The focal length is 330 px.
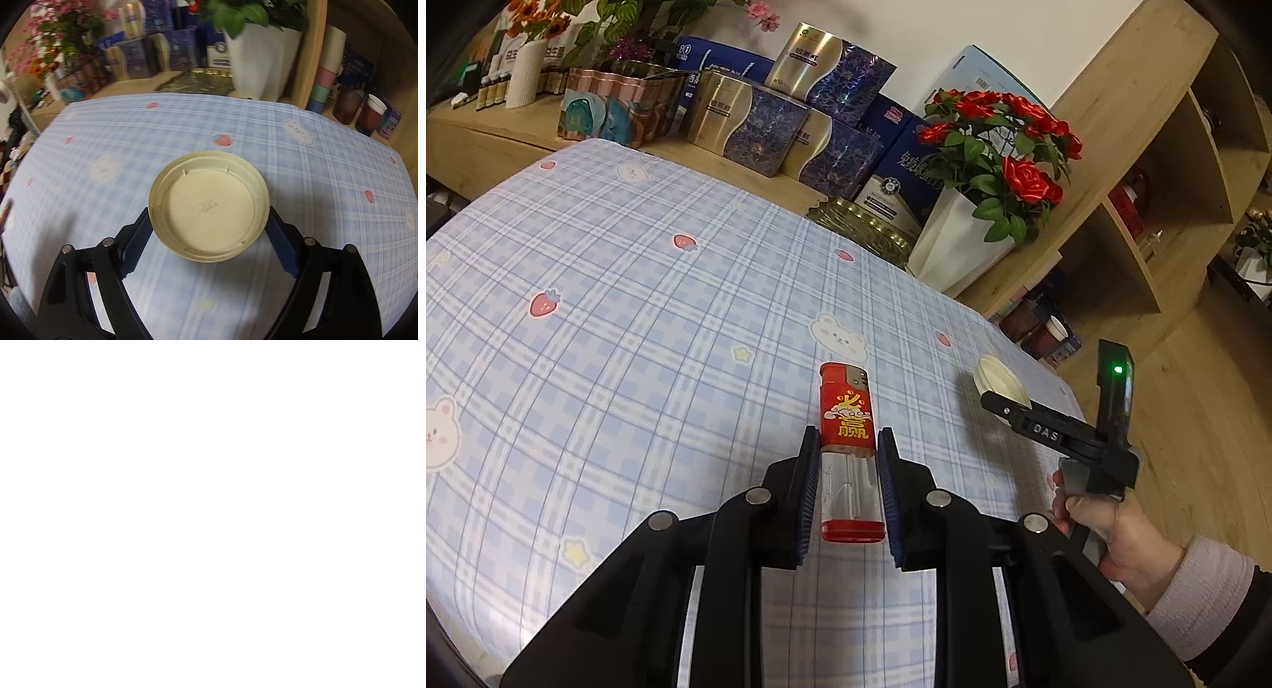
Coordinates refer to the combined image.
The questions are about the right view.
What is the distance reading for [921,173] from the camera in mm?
642

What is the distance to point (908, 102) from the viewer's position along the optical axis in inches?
23.87

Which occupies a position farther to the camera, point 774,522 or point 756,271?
point 756,271

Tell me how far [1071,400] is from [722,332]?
31.14 inches

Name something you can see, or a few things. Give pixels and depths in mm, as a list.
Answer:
- table [638, 318]: 210 mm

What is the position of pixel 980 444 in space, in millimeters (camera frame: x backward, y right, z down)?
(-343, 156, 107)

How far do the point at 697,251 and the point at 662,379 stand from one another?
153 mm

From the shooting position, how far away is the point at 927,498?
7.5cm

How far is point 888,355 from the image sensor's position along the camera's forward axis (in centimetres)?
35.0

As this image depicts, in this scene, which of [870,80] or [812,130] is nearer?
[870,80]

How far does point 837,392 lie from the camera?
13.3 centimetres

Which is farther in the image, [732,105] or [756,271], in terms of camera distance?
[732,105]

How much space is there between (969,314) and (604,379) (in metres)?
0.551

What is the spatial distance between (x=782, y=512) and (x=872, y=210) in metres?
0.745

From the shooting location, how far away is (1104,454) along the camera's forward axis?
0.189 metres

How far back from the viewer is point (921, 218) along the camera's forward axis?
724mm

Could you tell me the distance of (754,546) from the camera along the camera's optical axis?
61 mm

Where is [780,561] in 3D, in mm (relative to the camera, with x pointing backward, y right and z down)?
(-63, -15, 48)
